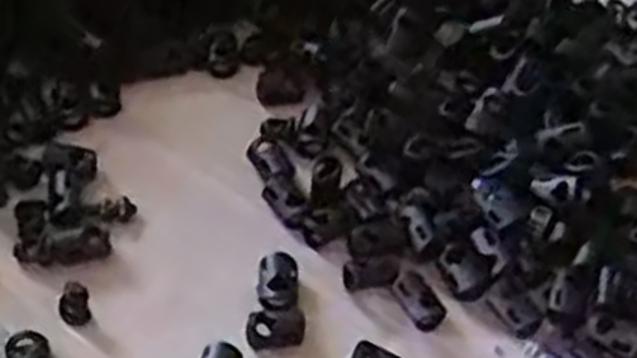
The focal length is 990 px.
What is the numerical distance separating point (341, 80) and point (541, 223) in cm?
10.2

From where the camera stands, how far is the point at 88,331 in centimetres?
33.7

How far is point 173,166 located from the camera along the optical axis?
38.9cm

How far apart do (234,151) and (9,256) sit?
0.10 meters

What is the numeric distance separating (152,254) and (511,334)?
132mm

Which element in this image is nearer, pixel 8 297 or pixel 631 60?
pixel 8 297

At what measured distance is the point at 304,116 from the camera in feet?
1.31

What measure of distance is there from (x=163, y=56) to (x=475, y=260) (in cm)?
15.9

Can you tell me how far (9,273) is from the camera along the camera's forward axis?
34.7 cm

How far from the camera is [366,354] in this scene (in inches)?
13.12

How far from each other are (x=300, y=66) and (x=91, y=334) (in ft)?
0.48

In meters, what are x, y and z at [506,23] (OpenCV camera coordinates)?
(0.076, -0.062, 0.410)

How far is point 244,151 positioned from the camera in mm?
393

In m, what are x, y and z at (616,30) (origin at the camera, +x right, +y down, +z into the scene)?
(0.126, -0.062, 0.432)

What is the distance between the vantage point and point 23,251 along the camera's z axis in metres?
0.35

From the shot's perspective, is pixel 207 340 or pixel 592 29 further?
pixel 592 29

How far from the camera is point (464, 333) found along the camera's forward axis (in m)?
0.35

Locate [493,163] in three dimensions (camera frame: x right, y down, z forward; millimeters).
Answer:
(65, -6, 375)

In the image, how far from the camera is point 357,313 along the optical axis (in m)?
0.35

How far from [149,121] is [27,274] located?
0.09 meters
